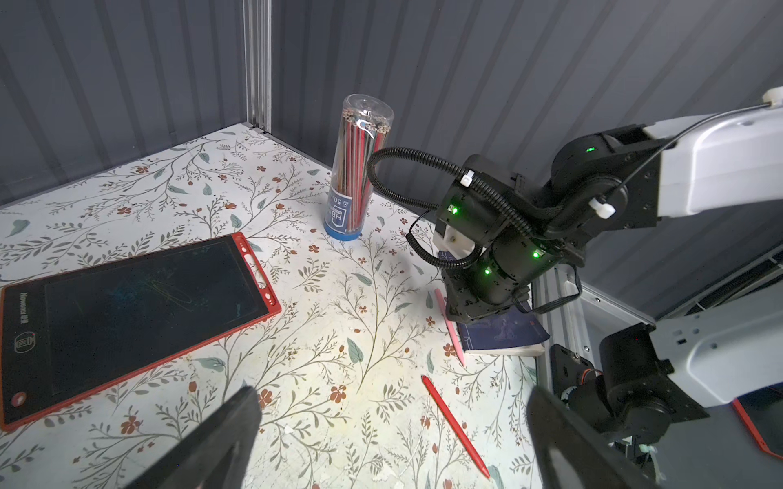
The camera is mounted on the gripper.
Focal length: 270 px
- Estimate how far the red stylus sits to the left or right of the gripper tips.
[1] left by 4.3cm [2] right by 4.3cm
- [2]
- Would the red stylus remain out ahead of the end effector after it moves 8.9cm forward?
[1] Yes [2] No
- [1]
